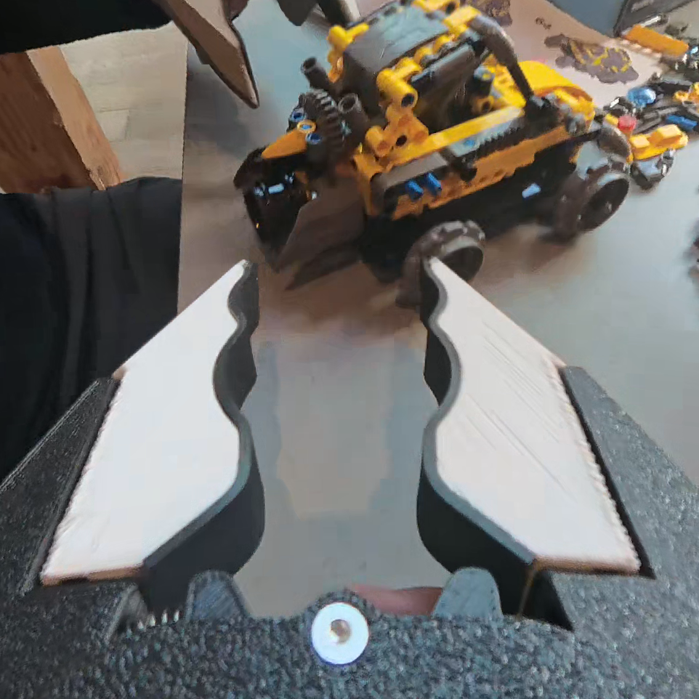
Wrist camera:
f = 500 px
Input: Estimate how far from the lens point (512,7) is.
Output: 34.2cm
Input: From this vantage point, how far off is point (680,146)?
Output: 26.9cm
Input: Is point (569,212) out past 8.6cm from the camera?
Output: yes
Input: Going by depth from the camera, is point (587,356) the nearer one relative to point (686,51)?
Output: yes
Input: Along the viewing direction, how far away is point (377,383)?
Output: 20.1cm
Input: Camera-to-point (302,393) range?
Output: 20.0cm
